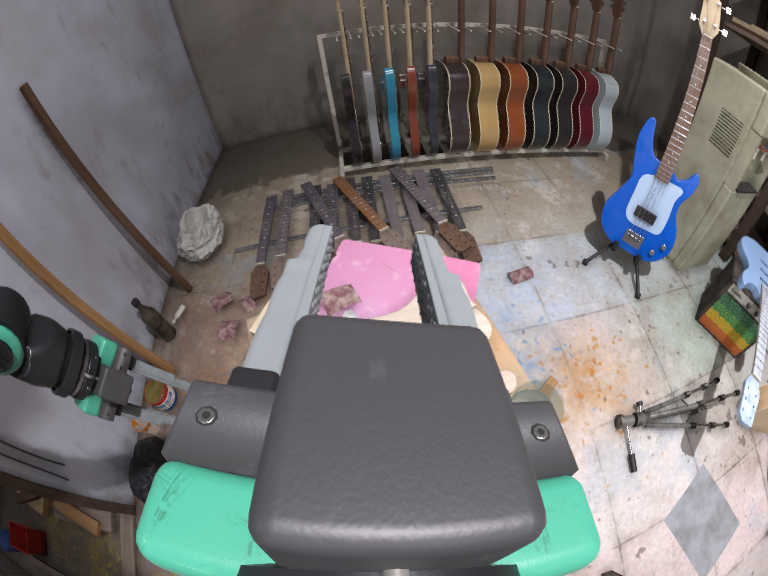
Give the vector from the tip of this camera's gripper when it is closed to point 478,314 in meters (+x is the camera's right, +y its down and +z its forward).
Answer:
(0.200, 0.077, 0.495)

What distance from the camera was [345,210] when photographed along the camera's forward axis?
1.490 metres

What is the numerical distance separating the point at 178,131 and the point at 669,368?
256.5 centimetres

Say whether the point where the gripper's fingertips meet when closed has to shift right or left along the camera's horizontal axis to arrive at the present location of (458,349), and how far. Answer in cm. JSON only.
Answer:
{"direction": "right", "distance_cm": 1.7}

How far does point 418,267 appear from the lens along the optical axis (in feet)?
0.488

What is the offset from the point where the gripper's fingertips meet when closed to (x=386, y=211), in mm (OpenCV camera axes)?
(17, -321, 1293)

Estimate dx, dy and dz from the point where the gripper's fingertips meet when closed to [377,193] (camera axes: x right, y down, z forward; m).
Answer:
(-0.025, -0.431, 1.378)

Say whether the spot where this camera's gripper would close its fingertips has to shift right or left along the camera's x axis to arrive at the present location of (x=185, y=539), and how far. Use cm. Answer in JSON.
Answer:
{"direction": "left", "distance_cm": 2.4}

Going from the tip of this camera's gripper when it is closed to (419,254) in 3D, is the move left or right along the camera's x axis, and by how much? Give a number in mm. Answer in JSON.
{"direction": "right", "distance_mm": 22}

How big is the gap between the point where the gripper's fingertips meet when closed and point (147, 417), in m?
0.341

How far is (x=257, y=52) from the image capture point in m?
1.587

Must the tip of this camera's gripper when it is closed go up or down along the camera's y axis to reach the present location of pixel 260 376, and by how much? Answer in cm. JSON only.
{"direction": "down", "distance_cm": 4.3}

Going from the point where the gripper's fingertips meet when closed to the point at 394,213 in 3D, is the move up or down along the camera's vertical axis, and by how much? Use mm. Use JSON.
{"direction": "up", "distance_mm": 297}

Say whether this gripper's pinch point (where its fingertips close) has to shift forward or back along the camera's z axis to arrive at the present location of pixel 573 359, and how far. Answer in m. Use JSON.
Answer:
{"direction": "forward", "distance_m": 0.802}

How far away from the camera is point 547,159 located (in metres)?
1.650

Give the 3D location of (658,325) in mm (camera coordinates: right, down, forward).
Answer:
(1083, 148, 988)

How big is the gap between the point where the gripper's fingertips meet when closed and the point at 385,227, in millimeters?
1164

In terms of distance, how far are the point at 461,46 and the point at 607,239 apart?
1.102 meters

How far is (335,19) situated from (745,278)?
238.6cm

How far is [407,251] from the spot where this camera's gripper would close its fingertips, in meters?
0.654
